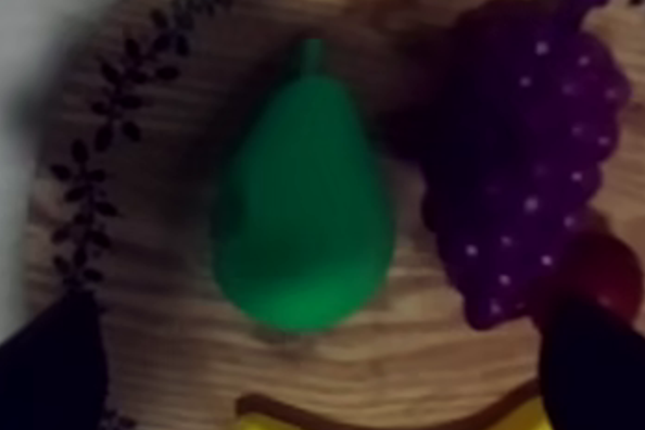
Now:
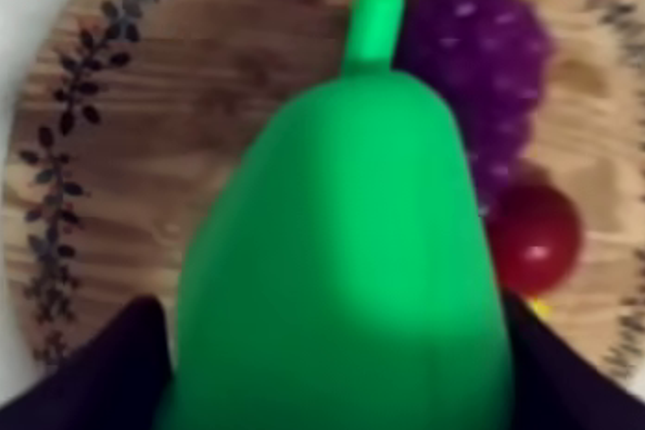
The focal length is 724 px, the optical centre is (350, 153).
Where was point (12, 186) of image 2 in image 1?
[39, 201]
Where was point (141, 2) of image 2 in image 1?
[194, 14]
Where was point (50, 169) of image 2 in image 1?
[83, 186]
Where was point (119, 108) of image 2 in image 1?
[162, 126]
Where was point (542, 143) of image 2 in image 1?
[607, 190]
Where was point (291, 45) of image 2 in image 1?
[352, 71]
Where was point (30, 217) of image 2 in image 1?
[57, 237]
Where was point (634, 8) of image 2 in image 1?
out of view
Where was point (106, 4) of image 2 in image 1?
[156, 13]
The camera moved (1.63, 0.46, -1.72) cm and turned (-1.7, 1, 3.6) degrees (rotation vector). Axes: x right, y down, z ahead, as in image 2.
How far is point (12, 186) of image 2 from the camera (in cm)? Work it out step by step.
In image 1: (39, 201)
Lens distortion: too large to triangulate
Depth by eye ≈ 24.8 cm
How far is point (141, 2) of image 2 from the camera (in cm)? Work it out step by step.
In image 1: (194, 14)
Lens distortion: too large to triangulate
Depth by eye ≈ 24.9 cm
